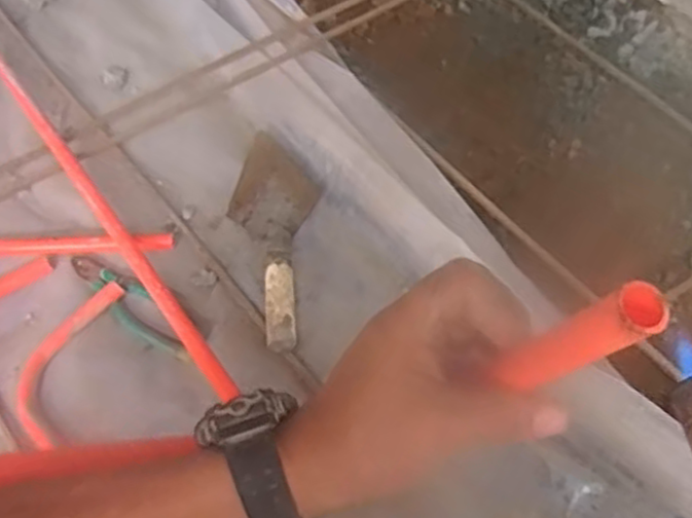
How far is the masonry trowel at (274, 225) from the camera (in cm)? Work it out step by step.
Edge pixels: (295, 156), (266, 342)
True size ≈ 23.2 cm
Apparent size = √((295 − 266)² + (342 − 156)²) = 188 px
Focal length ≈ 720 px
Depth = focal length × true size / apparent size = 720 × 23.2 / 188 = 88.9 cm
